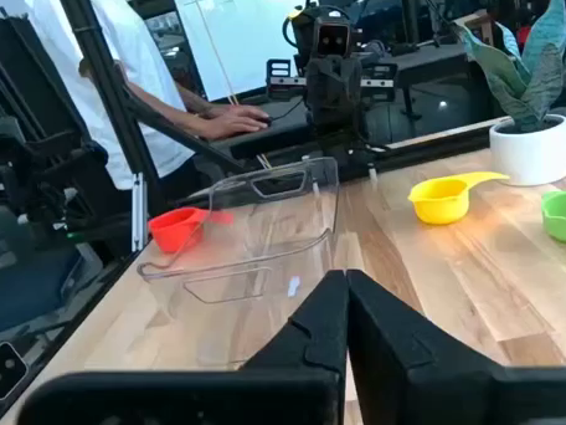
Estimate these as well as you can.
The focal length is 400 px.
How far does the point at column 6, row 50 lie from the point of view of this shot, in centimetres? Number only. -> 262.3
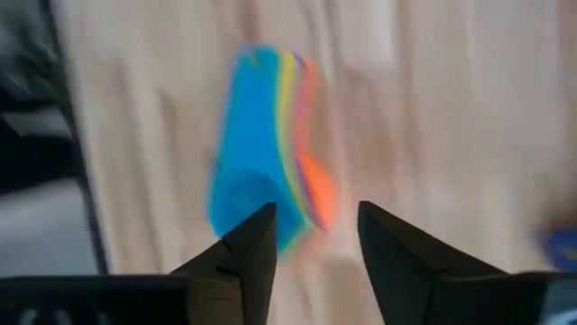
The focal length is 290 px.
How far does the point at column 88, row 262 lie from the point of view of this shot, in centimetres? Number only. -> 38.6
